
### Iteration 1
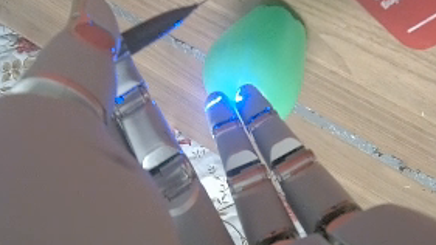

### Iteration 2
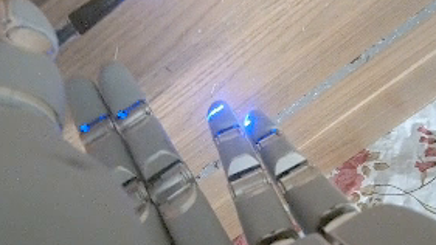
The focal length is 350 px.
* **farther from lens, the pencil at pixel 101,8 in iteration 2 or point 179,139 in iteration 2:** point 179,139 in iteration 2
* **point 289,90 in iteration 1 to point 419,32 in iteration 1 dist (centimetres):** 8.5
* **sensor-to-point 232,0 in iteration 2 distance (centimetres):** 22.9
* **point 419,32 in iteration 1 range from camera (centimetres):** 16.5
